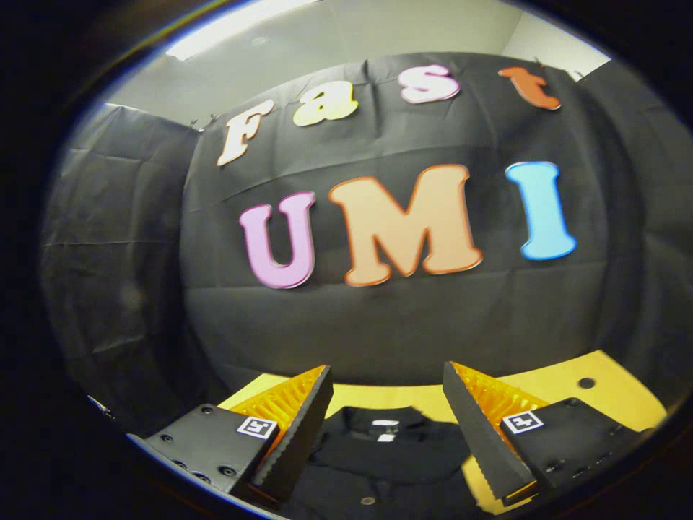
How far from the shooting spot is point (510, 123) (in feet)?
1.66

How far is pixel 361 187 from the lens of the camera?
63.3 centimetres

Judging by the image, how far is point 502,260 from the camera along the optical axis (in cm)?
52.0

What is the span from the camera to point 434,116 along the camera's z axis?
582mm

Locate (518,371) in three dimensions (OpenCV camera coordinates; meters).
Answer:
(0.497, 0.364, 0.486)

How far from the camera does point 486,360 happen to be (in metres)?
0.52

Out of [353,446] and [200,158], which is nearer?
[353,446]

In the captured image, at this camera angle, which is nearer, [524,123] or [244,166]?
[524,123]

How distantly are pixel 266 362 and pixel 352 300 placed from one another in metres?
0.42

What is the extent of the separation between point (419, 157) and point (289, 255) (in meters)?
0.49

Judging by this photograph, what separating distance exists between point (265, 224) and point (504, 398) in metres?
0.73

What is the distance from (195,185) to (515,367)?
143.5cm

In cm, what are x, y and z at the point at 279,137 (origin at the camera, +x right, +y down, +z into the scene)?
(-25.5, -50.4, 73.4)

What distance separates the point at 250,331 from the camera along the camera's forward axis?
2.408 feet

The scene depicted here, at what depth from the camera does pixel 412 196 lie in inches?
23.29

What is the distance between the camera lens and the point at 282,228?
693mm

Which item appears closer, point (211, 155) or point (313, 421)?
point (313, 421)

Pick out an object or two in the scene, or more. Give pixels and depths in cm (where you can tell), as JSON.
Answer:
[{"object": "pale plain wall", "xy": [386, 32]}, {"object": "creased black cloth wall", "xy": [393, 318], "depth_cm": 60.2}]
